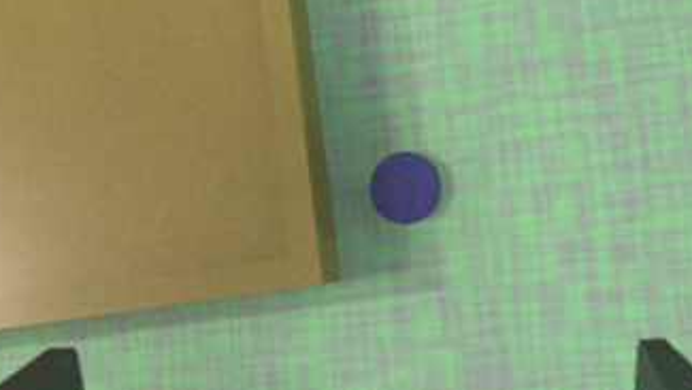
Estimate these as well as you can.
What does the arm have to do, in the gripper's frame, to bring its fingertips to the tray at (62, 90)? 9.7 cm left, 1.1 cm up and 13.3 cm forward in the gripper frame.
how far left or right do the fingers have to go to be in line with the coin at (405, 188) From here, 0.5 cm right.
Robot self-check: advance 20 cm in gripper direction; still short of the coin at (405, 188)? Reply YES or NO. NO
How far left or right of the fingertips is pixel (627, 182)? About 6.2 cm right, I think.
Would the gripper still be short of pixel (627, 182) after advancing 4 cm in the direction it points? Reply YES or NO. YES
